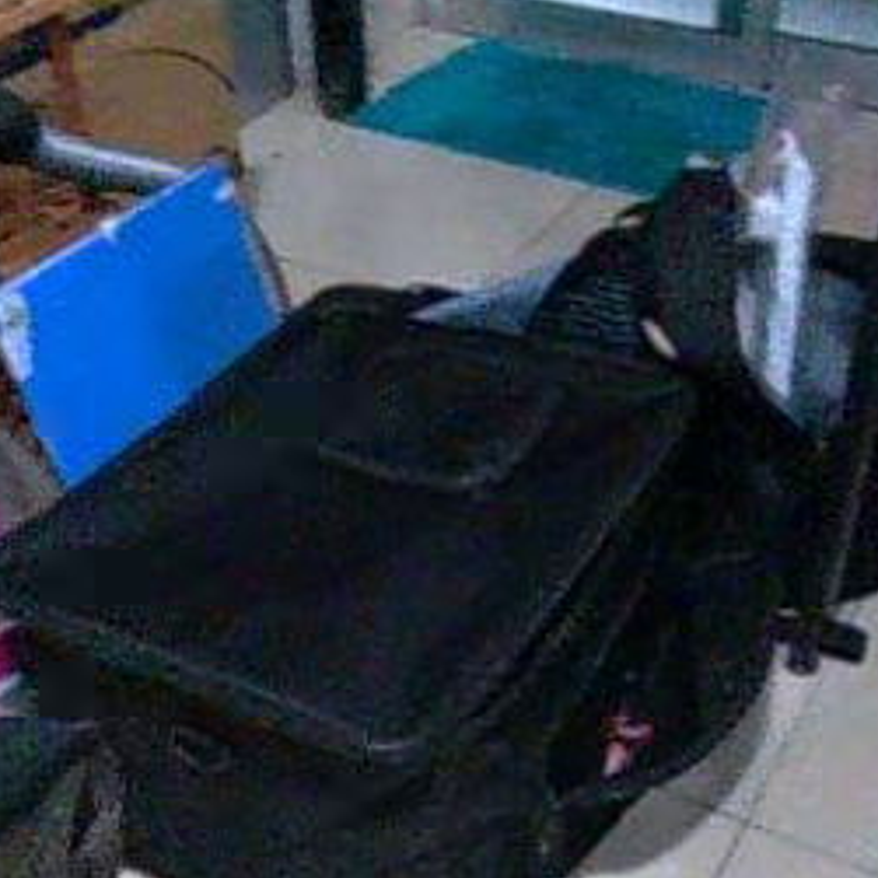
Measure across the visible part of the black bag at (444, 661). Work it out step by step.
Actual size ~ 47.6 cm
Endpoints: (222, 375), (589, 848)
Size in the image = sqrt((589 - 222)**2 + (848 - 375)**2) = 599 px
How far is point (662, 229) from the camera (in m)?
1.105
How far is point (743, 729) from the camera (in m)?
1.139
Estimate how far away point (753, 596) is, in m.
1.092
